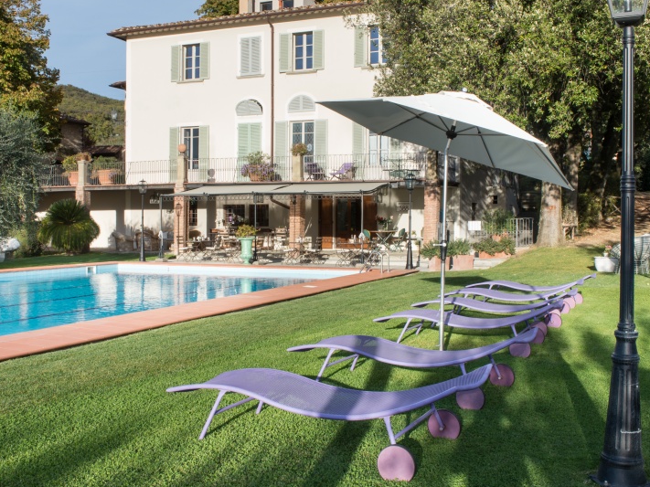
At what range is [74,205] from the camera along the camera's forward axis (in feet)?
79.5

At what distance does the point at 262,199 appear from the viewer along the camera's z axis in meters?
23.7

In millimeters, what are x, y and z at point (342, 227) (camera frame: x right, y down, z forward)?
(627, -601, 24311)

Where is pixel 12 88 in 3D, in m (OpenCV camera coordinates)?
(-11.72, -5.82, 24.68)

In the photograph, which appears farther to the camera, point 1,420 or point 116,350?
point 116,350

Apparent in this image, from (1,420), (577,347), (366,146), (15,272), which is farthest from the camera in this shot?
(366,146)

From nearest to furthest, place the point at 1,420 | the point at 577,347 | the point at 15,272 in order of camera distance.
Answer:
the point at 1,420 < the point at 577,347 < the point at 15,272

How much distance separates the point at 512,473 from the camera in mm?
3518

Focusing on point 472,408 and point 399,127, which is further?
point 399,127

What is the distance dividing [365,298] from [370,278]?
342 cm

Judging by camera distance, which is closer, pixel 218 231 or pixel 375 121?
pixel 375 121

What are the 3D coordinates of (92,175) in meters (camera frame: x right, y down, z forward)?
(-9.21, -2.68, 26.22)

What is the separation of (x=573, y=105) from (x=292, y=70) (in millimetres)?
10710

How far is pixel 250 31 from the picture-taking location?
24.3m

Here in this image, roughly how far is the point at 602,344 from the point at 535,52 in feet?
32.0

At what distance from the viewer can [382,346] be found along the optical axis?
4959 millimetres

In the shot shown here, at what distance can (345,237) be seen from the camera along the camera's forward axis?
79.7 ft

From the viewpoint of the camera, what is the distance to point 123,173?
85.2 feet

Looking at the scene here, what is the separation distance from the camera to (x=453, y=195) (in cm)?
2271

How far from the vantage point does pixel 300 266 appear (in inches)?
750

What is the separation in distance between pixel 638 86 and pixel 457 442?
13.3 m

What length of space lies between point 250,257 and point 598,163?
1282 cm

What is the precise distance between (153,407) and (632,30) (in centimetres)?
371
